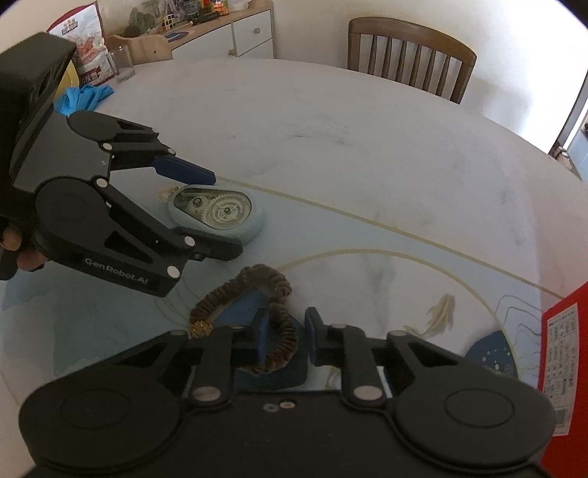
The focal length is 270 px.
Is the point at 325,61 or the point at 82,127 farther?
the point at 325,61

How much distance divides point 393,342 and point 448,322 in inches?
4.46

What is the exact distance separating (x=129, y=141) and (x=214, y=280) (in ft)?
0.412

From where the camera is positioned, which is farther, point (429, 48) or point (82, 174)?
point (429, 48)

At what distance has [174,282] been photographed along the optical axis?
12.9 cm

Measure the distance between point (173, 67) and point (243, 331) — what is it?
0.564 m

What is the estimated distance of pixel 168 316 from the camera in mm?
175

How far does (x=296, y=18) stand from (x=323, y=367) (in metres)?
1.152

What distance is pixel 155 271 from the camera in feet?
0.395

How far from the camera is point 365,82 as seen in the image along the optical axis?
1.125 ft

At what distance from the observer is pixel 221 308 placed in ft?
0.570

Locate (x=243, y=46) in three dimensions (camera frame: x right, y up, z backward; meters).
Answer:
(-0.152, 0.688, -0.724)

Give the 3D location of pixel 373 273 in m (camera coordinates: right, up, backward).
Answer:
(0.061, -0.016, -0.188)

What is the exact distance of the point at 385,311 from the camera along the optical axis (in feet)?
0.568

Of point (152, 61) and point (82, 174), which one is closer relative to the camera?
point (82, 174)

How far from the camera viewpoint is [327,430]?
0.046 metres

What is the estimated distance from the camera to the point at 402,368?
0.239 feet
